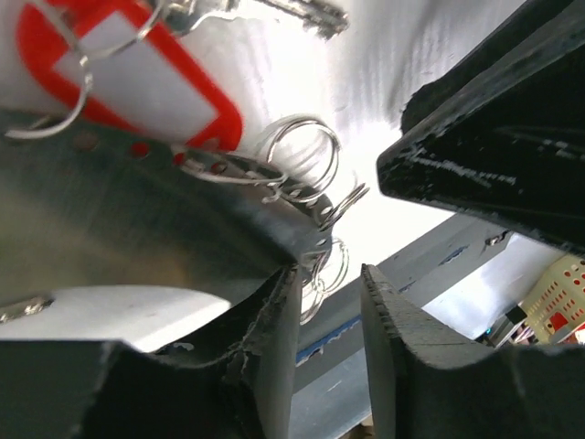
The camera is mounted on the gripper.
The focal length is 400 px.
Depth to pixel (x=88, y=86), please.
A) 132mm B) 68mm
B
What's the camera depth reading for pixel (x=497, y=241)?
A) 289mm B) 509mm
A
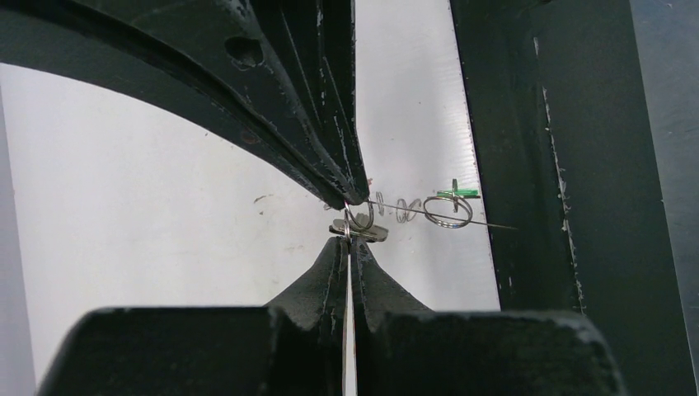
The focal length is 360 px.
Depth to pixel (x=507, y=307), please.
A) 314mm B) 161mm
A
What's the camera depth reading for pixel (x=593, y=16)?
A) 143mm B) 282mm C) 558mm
B
